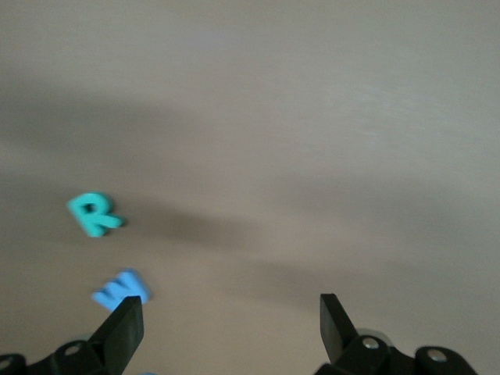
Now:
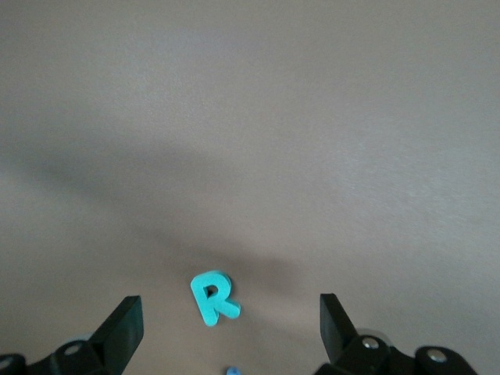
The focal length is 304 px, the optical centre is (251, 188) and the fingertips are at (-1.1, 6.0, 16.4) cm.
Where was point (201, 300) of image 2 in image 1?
[79, 216]
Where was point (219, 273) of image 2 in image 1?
[99, 194]
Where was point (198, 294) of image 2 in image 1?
[75, 211]
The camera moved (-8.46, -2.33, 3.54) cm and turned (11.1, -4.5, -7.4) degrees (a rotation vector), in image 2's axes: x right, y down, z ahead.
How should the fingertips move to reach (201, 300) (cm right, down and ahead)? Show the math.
Same point in image 1: (79, 216)
Lens distortion: small
Corrected for the turn = (79, 216) rotated by (-11.1, 4.5, 7.4) degrees = (99, 254)
Shift in x = 99 - 201 = -102 px
Pixels from centre = 99 - 251 = -152 px
Depth = (focal length · move right - pixels from centre · move ahead) / shift = (304 · (-8.46) - (-152) · 3.54) / (-102) = (-2571.84 - (-538.08)) / (-102) = -2033.76 / (-102) = 19.9 cm
Right of the camera = (x - centre x) · depth / focal length = (201 - 251) · 19.9 / 304 = -3.3 cm
Down from the camera = (y - centre y) · depth / focal length = (300 - 188) · 19.9 / 304 = 7.3 cm
Offset = (right, down, depth) - fingertips = (-3.3, 7.3, 19.9) - (-1.1, 6.0, 16.4) = (-2.2, 1.3, 3.5) cm
Between the fingers? no
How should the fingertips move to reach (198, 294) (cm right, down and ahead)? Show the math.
Same point in image 1: (75, 211)
Lens distortion: small
Corrected for the turn = (75, 211) rotated by (-11.1, 4.5, 7.4) degrees = (96, 248)
Shift in x = 96 - 198 = -102 px
Pixels from centre = 96 - 251 = -155 px
Depth = (focal length · move right - pixels from centre · move ahead) / shift = (304 · (-8.46) - (-155) · 3.54) / (-102) = (-2571.84 - (-548.7)) / (-102) = -2023.14 / (-102) = 19.8 cm
Right of the camera = (x - centre x) · depth / focal length = (198 - 251) · 19.8 / 304 = -3.5 cm
Down from the camera = (y - centre y) · depth / focal length = (294 - 188) · 19.8 / 304 = 6.9 cm
Offset = (right, down, depth) - fingertips = (-3.5, 6.9, 19.8) - (-1.1, 6.0, 16.4) = (-2.4, 0.9, 3.4) cm
Between the fingers? no
